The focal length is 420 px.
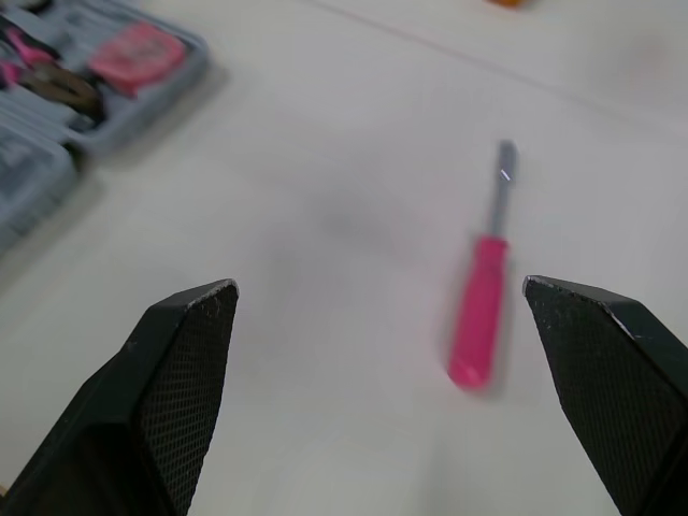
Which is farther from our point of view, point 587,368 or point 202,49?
point 202,49

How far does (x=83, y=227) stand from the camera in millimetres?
234

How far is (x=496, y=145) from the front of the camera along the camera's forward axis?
0.28 metres

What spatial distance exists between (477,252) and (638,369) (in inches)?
6.39

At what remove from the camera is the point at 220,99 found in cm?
29.1

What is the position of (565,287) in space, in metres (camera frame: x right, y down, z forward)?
(0.044, 0.005, 0.085)

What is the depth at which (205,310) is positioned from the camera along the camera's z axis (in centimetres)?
8.0

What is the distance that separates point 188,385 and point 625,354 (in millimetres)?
71

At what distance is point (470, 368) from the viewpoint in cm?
18.3

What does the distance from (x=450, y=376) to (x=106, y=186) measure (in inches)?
8.74

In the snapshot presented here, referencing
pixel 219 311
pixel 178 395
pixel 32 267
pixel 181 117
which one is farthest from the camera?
pixel 181 117

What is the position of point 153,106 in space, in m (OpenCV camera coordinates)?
(-0.132, -0.104, 0.279)

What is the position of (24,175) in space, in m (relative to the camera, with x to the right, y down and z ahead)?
(-0.186, -0.049, 0.235)

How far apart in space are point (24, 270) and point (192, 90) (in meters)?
0.16

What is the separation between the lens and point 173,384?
0.210 ft

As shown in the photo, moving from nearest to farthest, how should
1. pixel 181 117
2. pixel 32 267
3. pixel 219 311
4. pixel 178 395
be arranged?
pixel 178 395 → pixel 219 311 → pixel 32 267 → pixel 181 117

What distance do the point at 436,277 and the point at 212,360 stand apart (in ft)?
0.54

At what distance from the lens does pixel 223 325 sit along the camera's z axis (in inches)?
3.61

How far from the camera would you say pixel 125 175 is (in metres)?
0.25

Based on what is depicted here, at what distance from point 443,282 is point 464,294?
0.01 m

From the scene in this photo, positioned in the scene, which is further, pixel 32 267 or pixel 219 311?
pixel 32 267

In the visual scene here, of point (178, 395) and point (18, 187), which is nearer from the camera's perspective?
point (178, 395)

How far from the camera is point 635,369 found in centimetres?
6.4
